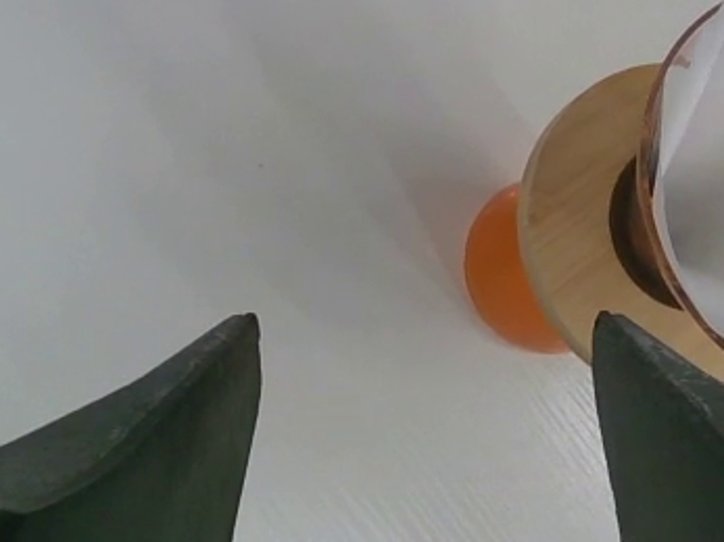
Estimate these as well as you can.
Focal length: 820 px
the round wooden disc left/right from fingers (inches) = right by 2.1
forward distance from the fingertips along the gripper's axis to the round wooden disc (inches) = 4.7
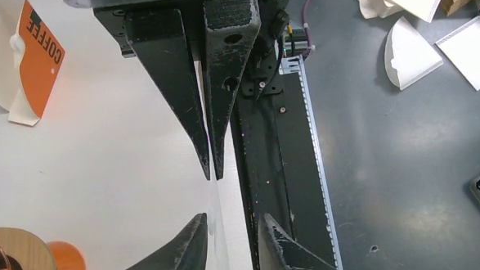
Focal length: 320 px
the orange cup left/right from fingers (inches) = left by 9.2
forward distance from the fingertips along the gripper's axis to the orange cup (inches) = 4.7
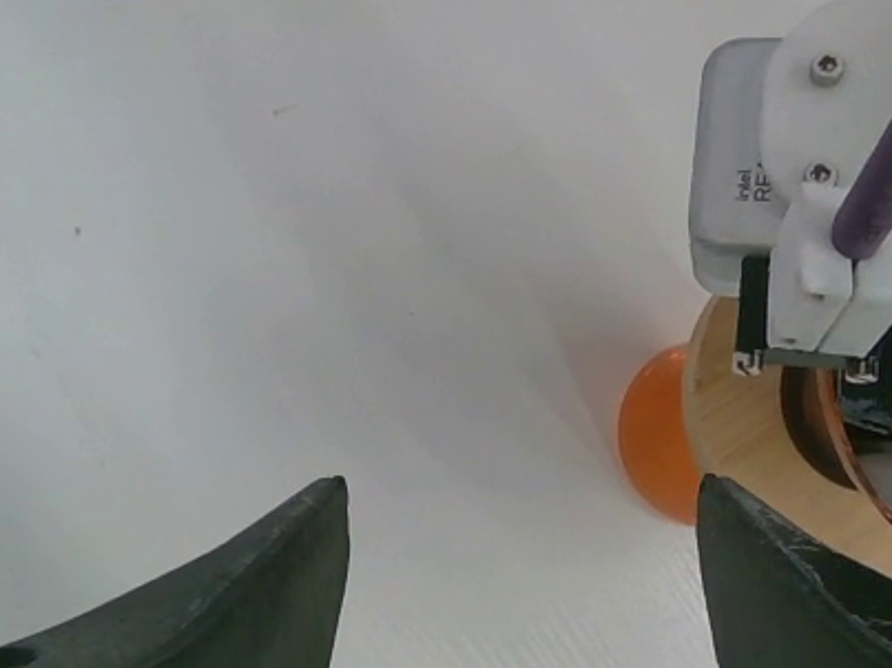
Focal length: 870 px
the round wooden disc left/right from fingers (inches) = right by 2.7
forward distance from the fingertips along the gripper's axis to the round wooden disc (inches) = 3.2
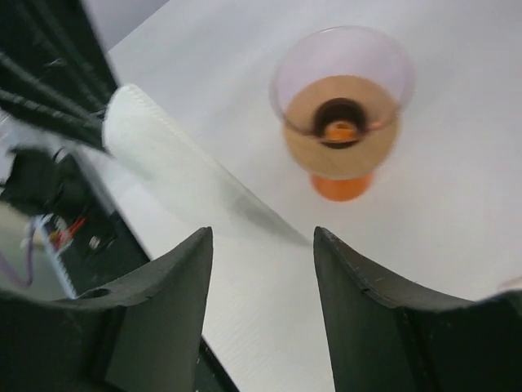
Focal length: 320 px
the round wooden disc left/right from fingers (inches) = right by 3.5
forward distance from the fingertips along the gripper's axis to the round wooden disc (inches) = 5.8
